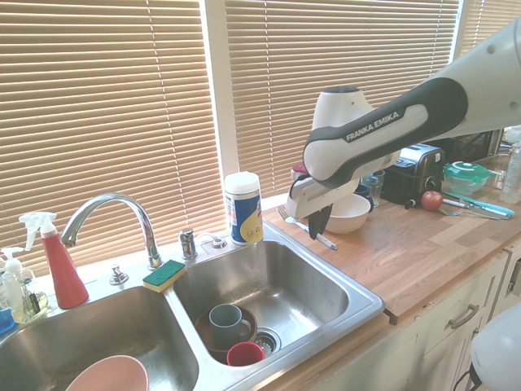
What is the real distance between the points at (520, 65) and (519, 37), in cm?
2.9
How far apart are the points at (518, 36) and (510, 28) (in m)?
0.019
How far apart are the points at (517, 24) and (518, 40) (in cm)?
2.2
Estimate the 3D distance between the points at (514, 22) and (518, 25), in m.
0.013
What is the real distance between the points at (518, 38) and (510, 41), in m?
0.006
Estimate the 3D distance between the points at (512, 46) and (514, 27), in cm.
2.3
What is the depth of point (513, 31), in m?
0.331
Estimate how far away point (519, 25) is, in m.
0.327
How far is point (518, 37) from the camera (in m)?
0.323
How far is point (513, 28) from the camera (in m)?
0.333
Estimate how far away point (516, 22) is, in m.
0.333
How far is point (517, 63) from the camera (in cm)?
32.4
